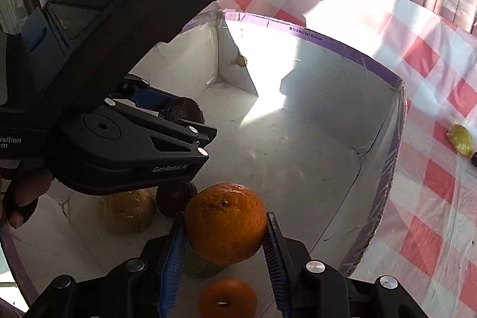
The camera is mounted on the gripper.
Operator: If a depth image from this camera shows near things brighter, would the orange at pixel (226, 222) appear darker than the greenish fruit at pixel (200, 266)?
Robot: No.
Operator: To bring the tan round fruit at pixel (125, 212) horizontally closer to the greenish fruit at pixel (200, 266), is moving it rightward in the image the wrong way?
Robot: No.
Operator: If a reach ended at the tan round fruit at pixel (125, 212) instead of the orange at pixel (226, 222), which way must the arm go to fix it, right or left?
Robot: Right.
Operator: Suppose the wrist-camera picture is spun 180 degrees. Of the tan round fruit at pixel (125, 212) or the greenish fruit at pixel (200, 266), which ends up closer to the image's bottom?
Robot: The tan round fruit.
